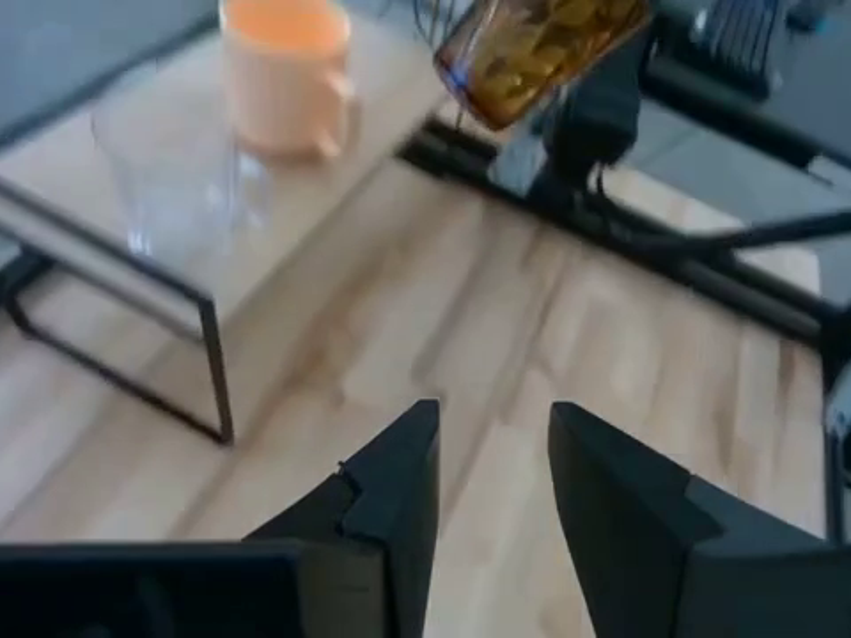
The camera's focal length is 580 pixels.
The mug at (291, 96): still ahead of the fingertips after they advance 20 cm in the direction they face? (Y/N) Y
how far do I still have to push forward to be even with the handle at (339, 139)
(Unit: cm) 37.3 cm
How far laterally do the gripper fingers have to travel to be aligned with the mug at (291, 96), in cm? Left: 11.5 cm
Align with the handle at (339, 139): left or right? Left
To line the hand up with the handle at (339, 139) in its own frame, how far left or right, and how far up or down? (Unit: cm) Left: 9.4 cm, then up: 3.9 cm
